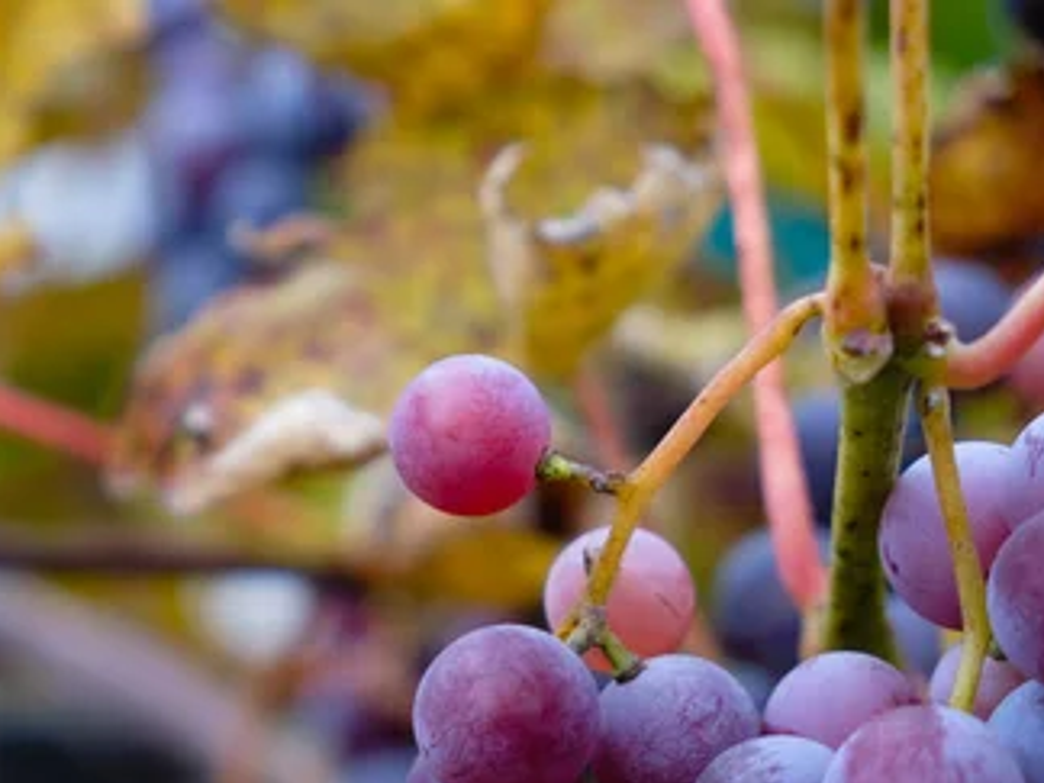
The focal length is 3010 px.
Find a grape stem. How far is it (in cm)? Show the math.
Position in the image: (684, 443)
Edge pixels: (562, 633), (816, 294)
Size in the image = √((816 − 562)² + (633 − 294)²) = 424 px
Actual size ≈ 3.6 cm
Distance from the camera = focal length × actual size / size in the image = 3010 × 3.6 / 424 = 25.6 cm
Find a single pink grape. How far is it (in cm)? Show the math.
Position in the image: (468, 436)
Edge pixels: (443, 510), (497, 362)
Size in the image = √((497 − 443)² + (510 − 362)²) = 158 px
Actual size ≈ 1.4 cm
Distance from the camera = focal length × actual size / size in the image = 3010 × 1.4 / 158 = 26.7 cm
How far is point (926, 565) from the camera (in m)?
0.261
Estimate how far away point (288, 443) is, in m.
0.350
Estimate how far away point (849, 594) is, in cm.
27.4
